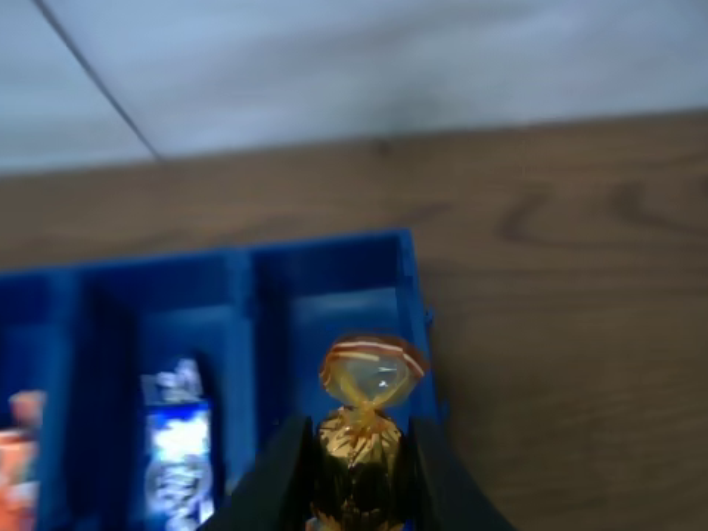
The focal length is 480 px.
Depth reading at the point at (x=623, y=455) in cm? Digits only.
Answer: 29.9
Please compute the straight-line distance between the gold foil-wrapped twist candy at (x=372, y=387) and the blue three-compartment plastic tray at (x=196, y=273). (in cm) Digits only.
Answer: 22.9
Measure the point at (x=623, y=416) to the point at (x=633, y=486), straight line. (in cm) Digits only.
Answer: 4.2
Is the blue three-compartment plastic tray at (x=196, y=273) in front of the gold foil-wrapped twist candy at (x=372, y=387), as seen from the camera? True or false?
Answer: False
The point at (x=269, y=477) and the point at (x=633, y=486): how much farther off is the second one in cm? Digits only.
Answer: 22.4
